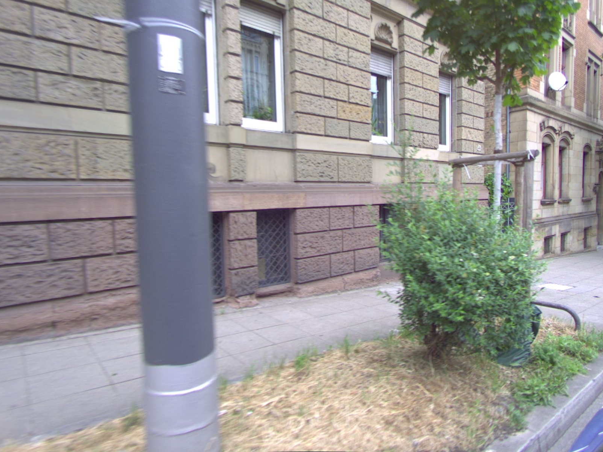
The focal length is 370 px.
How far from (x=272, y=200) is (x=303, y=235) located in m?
0.78

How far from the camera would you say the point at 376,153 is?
708 cm

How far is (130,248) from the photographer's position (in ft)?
14.1

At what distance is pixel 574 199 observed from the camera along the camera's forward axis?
1443 centimetres

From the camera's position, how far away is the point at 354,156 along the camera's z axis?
21.8 feet

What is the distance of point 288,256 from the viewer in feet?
19.8

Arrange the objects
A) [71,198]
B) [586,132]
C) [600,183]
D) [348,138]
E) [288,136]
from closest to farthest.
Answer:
[71,198] < [288,136] < [348,138] < [586,132] < [600,183]

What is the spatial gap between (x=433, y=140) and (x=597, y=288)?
4.55 metres

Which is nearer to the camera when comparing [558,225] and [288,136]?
[288,136]

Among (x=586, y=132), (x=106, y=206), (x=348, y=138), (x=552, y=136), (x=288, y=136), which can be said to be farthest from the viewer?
(x=586, y=132)

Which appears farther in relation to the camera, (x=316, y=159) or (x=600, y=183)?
(x=600, y=183)

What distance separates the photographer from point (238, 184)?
17.0ft

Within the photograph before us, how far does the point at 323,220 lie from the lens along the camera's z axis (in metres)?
6.14

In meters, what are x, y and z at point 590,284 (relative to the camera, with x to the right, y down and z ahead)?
(6.41, 1.25, 8.09)

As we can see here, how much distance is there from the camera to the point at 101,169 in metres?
4.17

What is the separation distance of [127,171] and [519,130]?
11.8 m

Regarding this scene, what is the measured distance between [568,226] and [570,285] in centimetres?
735

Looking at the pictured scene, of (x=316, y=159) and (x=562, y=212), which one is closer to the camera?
(x=316, y=159)

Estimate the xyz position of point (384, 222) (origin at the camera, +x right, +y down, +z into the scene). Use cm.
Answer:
(71, -3, 316)

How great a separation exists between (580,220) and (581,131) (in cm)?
346

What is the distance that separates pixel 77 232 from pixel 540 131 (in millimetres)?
13286

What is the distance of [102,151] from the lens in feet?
13.6

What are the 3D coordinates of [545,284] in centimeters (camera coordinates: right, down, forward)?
(515, 119, 774)
